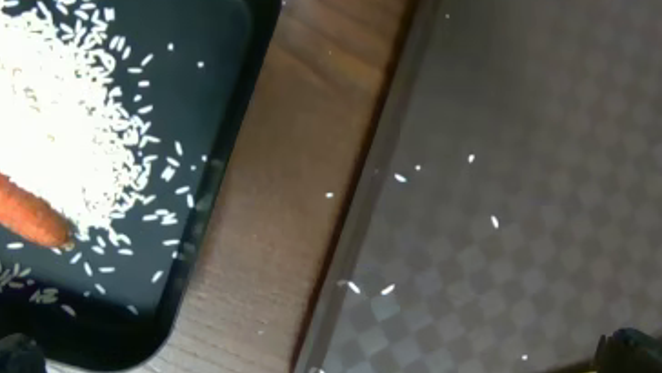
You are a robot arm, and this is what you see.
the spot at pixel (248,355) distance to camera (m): 0.283
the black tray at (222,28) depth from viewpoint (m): 0.282
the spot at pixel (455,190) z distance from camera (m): 0.301
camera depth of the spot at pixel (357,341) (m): 0.289
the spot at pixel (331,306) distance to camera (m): 0.287
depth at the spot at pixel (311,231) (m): 0.290
